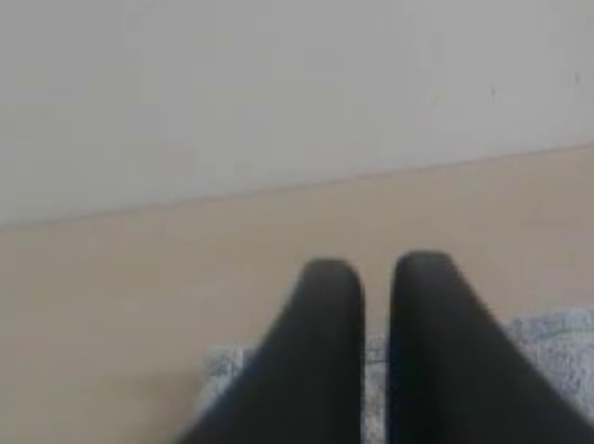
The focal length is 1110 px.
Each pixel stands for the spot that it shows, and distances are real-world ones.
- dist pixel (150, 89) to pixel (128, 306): 14.6 cm
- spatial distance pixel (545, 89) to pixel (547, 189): 7.3 cm
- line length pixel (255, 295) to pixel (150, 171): 14.9 cm
